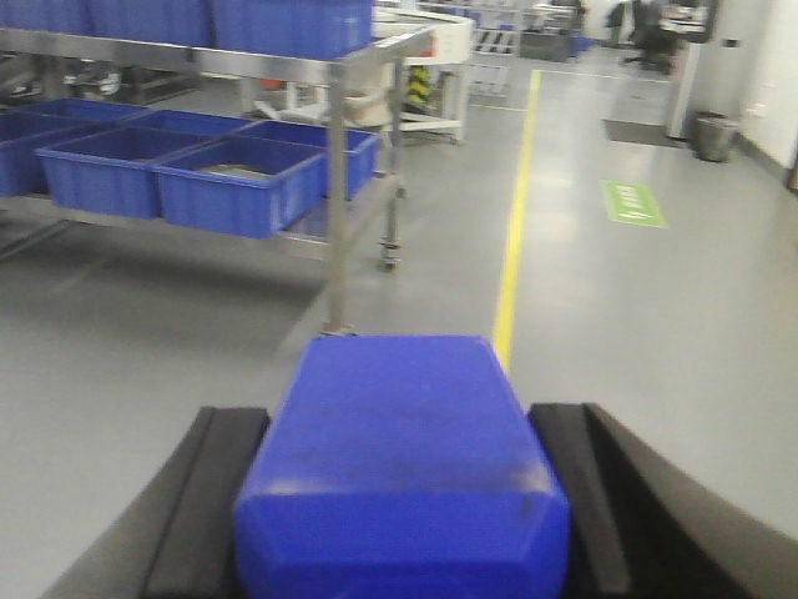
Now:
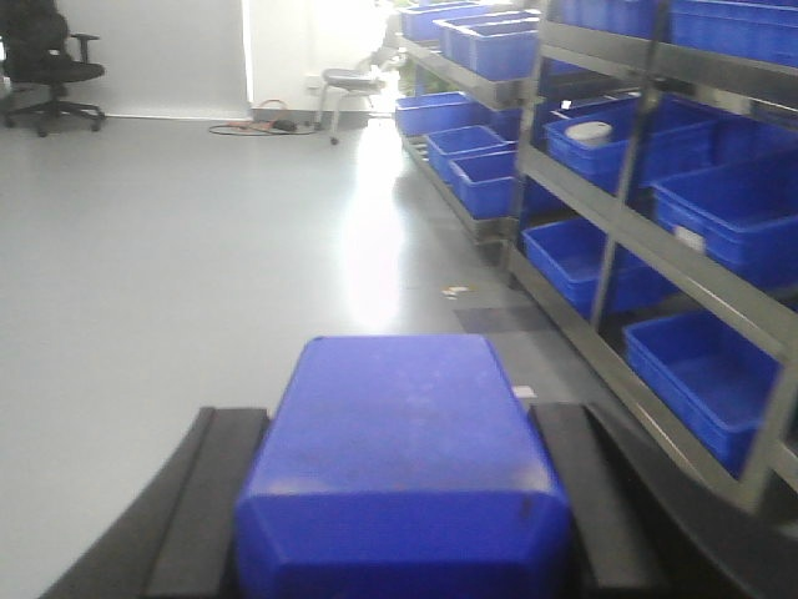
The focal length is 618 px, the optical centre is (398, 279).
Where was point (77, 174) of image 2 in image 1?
hidden
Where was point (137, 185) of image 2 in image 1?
hidden
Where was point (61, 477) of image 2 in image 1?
[21, 492]
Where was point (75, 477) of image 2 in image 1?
[35, 491]
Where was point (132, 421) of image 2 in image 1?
[92, 431]
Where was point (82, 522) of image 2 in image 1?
[46, 536]
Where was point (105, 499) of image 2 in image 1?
[68, 512]
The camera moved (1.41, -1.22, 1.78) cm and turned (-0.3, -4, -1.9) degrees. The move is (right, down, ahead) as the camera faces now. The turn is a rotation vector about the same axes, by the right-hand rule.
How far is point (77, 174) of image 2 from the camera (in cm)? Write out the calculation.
In image 1: hidden, so can't triangulate
Estimated depth ≈ 320.6 cm
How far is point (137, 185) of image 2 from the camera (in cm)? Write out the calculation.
In image 1: hidden, so can't triangulate
Estimated depth ≈ 310.2 cm
